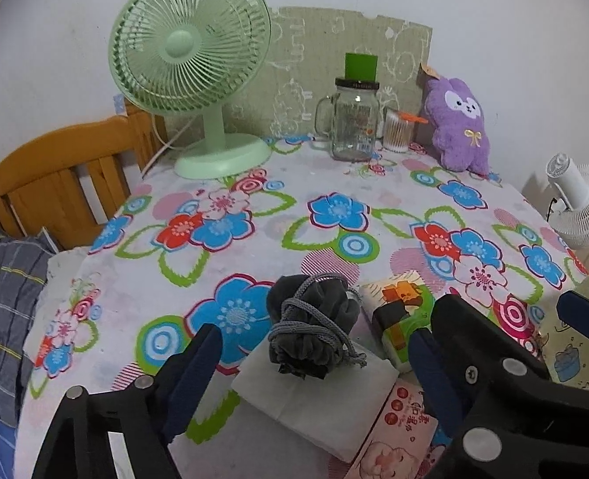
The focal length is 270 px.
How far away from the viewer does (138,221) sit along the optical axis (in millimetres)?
321

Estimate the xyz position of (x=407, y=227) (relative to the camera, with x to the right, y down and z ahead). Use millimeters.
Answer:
(132, -15, 297)

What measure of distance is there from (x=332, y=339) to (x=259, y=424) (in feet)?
0.262

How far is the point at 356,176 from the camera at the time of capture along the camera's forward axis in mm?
399

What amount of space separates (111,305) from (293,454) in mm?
207

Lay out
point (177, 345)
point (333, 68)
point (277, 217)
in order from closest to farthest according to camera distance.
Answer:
point (177, 345) < point (277, 217) < point (333, 68)

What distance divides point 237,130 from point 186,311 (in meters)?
0.437

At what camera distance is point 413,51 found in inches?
16.68

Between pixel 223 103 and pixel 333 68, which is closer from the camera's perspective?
pixel 223 103

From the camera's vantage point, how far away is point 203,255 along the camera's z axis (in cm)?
26.7

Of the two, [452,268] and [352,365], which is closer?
[352,365]

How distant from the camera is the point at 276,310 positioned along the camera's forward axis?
154mm

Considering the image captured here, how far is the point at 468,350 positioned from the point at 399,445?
110 millimetres

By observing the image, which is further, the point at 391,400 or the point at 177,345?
the point at 177,345

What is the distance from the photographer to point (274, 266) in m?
0.253

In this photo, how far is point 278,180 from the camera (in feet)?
1.274

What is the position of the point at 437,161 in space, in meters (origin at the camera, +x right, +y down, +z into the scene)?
(0.281, -0.160, 0.469)

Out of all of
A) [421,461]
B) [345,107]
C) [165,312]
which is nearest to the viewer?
[421,461]

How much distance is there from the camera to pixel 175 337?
7.54 inches

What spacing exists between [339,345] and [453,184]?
385mm

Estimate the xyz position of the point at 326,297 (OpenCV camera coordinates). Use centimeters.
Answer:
(1.8, 3.3, 15.0)

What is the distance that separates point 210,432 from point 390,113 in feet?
1.810

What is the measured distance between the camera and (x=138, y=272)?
0.247m
